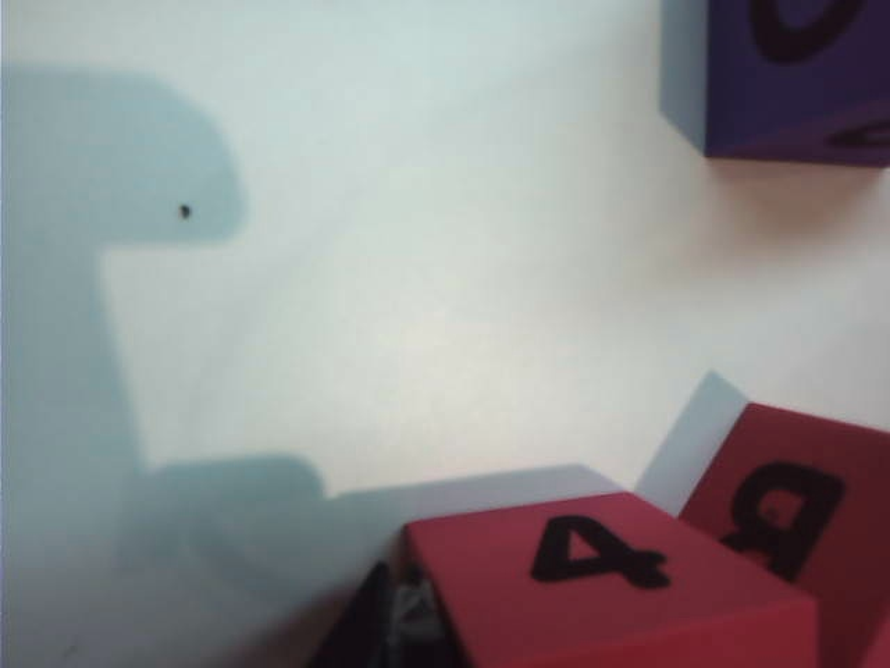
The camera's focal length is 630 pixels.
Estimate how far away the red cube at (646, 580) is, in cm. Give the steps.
Physical span: about 5.2 cm
Edges: (431, 580), (779, 580)
Span in the image = 779 - 431 = 348 px
Depth = focal length * physical span / span in the image = 630 * 5.2 / 348 = 9.4 cm
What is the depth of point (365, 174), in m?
0.12
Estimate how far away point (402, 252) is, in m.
0.12
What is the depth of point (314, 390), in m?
0.12
